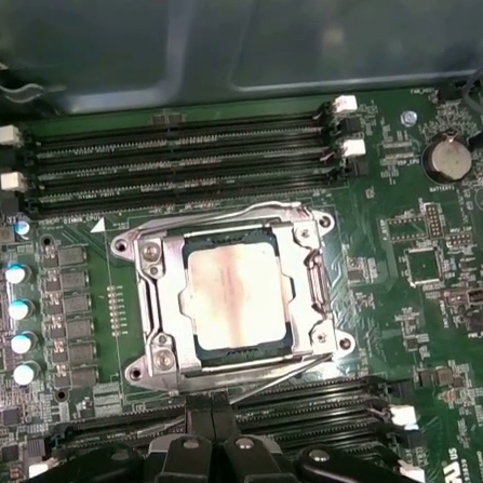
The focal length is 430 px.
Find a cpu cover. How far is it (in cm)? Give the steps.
Position in the image: (164, 308)
Opposite edges: (139, 307), (326, 285)
Span in pixels = √((326 - 139)² + (307 - 285)²) = 188 px
Physical span ≈ 8.3 cm
Distance from the camera = focal length · physical span / span in pixels = 430 · 8.3 / 188 = 19.0 cm
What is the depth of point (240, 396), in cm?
18.5
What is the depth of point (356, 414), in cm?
18.5
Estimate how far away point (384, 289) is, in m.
0.198
